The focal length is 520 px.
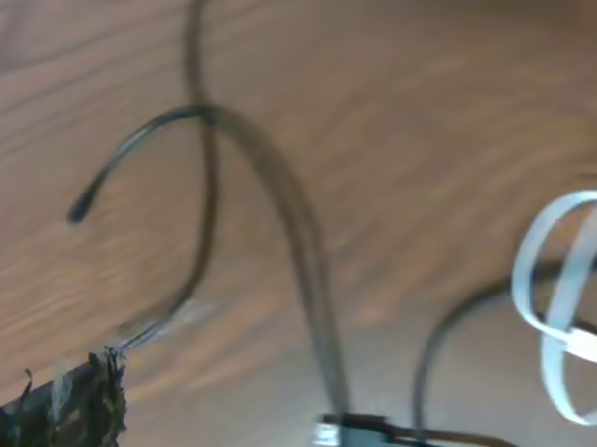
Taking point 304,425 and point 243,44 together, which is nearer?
point 304,425

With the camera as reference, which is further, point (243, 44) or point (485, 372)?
point (243, 44)

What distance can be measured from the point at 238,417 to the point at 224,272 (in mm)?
88

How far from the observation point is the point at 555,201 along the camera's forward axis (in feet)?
0.878

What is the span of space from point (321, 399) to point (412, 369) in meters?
0.058

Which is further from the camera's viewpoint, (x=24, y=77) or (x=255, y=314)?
(x=24, y=77)

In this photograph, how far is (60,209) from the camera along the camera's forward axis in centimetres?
37.2

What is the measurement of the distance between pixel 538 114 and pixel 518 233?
2.63 inches

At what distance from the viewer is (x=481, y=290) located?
27.9 cm

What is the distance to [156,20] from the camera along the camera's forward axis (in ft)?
1.164

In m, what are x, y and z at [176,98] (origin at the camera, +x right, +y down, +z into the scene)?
(-0.077, -0.080, 0.348)

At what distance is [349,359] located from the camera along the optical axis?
30.2 cm

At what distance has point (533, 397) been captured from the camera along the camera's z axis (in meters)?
0.267

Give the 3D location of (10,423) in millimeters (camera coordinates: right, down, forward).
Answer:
(-41, 29, 80)

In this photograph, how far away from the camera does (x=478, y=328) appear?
0.913 ft

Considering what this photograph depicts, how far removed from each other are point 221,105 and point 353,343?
168 mm

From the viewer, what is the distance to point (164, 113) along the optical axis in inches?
13.77

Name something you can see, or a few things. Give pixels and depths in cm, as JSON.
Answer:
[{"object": "black plug", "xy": [362, 434], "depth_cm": 29.7}]
